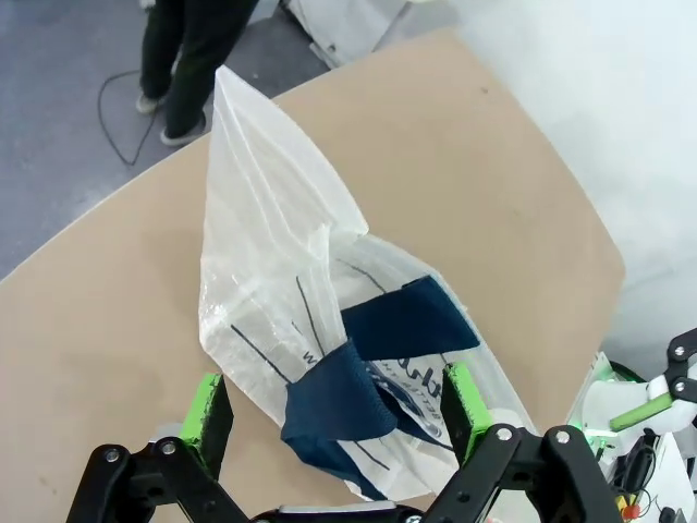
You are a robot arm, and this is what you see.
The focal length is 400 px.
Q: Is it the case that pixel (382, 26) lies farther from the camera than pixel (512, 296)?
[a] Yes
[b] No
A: [a] Yes
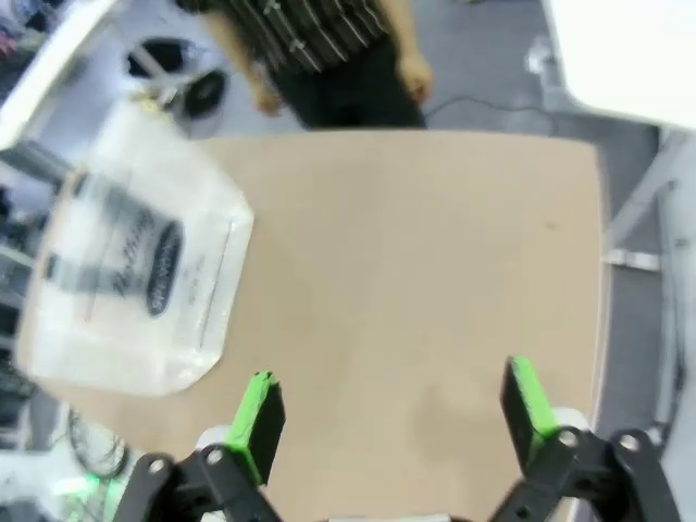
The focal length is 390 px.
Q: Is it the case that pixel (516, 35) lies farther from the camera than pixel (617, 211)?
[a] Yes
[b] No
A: [a] Yes
